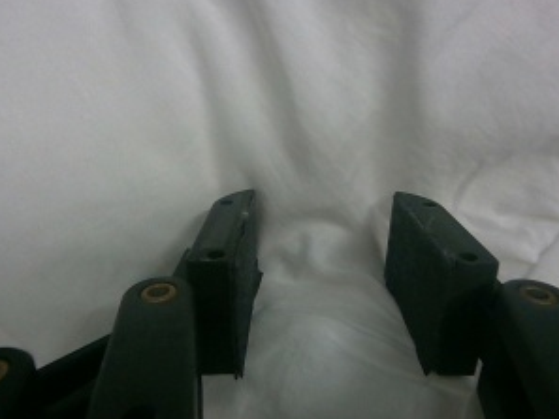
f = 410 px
How far away does the point at (x=78, y=284) sit from the point where this was shot? (in centimeters) Answer in JSON.
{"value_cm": 10.7}

Are the camera and the point at (x=57, y=138) separated by more than 7 cm? Answer in JSON.
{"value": true}

The point at (x=51, y=201) to the point at (x=78, y=284), how far? (in centimeters) Answer in JSON.
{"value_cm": 3.5}

Please tell me the depth of the point at (x=51, y=201) as seen from the camera. (in centimeters) Answer in JSON.
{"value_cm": 12.7}

How far does the point at (x=358, y=188) sit from the point at (x=57, y=138)? (in centimeters) Answer in JSON.
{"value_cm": 9.8}

